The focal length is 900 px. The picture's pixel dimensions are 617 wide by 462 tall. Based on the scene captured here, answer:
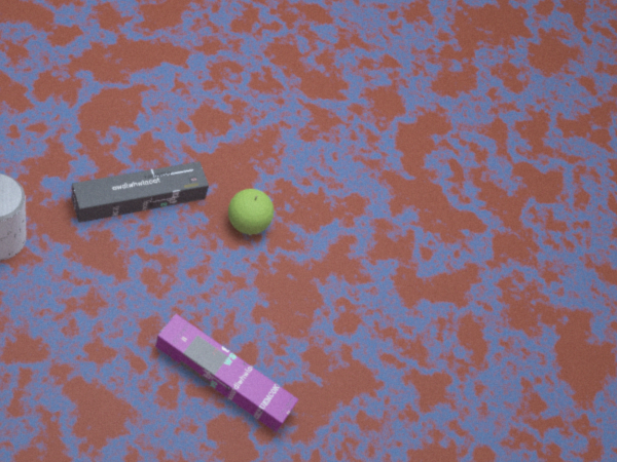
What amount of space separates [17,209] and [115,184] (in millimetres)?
173

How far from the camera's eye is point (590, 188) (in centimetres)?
154.6

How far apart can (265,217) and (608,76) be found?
78.9 cm

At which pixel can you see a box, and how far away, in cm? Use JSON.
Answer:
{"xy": [139, 191], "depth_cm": 127.3}

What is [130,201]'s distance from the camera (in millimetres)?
1267

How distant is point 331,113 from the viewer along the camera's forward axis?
1.491 m

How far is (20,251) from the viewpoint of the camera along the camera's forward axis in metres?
1.214

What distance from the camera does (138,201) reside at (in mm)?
1275

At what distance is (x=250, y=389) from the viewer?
3.810 feet

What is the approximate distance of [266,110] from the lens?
1461mm

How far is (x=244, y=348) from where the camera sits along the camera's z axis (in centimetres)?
122.9

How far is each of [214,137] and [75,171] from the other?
22.6cm

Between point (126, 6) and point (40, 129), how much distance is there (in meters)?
0.300

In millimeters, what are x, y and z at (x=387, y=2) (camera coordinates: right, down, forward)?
(143, -419, 1665)

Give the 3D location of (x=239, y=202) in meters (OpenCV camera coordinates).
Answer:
(-0.100, -0.040, 1.286)
